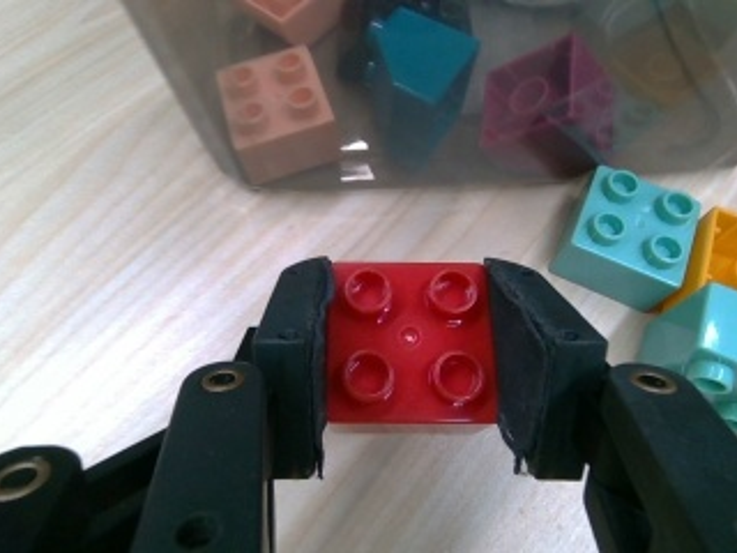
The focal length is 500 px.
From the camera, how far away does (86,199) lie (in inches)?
6.72

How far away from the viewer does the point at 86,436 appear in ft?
0.448

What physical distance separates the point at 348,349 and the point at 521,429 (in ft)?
0.108

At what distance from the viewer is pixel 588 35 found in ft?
0.368

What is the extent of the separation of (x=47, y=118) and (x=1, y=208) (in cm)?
4.0

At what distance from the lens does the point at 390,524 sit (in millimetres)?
129

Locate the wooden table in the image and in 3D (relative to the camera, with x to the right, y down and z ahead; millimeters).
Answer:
[49, 231], at (-106, -15, 165)

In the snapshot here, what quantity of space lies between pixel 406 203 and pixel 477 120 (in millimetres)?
41

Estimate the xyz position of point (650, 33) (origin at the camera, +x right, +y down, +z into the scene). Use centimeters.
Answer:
(6.4, -5.5, 11.2)

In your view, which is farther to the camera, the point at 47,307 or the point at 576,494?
the point at 47,307

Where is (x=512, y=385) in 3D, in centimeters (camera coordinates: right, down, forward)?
(2.4, 1.9, 8.5)

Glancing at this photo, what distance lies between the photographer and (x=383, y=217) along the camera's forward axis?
6.63 inches

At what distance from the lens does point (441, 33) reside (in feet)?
0.361

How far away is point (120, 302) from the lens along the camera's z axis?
0.154 m

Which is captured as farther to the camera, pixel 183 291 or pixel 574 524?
pixel 183 291

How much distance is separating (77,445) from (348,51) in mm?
125

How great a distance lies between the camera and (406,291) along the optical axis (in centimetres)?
9.9

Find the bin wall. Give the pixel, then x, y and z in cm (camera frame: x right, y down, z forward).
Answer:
[224,35], at (-3.1, -5.3, 10.9)

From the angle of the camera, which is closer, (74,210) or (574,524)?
(574,524)

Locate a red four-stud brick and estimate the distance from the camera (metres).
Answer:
(406, 346), 0.094 metres
